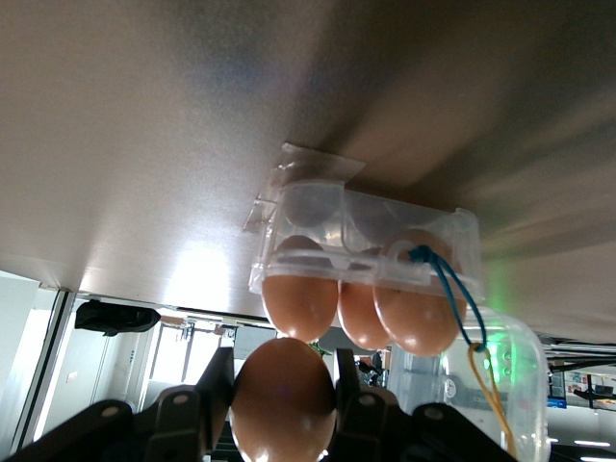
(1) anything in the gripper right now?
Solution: Yes, a brown egg
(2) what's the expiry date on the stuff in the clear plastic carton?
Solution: Can't tell the expiry date from this photo.
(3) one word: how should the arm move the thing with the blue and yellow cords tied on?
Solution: Gently
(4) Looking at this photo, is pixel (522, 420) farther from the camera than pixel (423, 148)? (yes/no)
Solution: Yes
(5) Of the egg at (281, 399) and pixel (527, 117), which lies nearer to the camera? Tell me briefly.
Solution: Pixel (527, 117) is in front.
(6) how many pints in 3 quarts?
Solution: 6 pints
